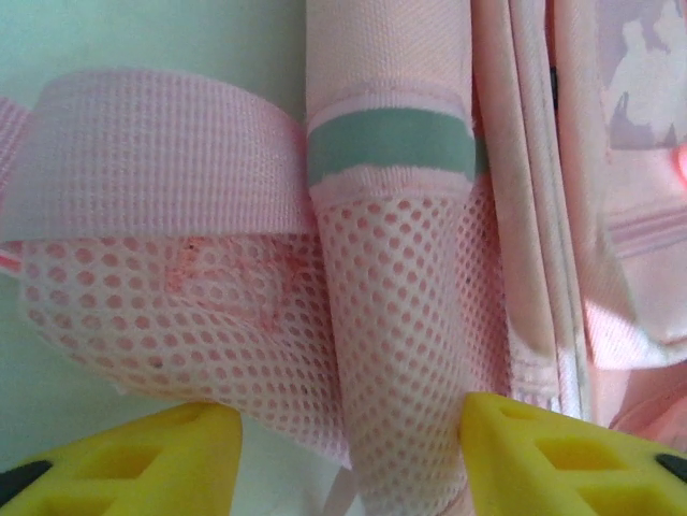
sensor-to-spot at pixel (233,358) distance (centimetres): 7.7
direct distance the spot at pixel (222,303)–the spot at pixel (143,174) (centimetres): 2.7
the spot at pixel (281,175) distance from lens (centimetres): 8.2
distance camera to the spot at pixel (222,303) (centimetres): 8.0
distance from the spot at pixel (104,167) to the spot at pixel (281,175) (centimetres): 3.0
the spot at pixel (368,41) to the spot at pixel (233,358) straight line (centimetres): 6.4
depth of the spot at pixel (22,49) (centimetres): 8.4
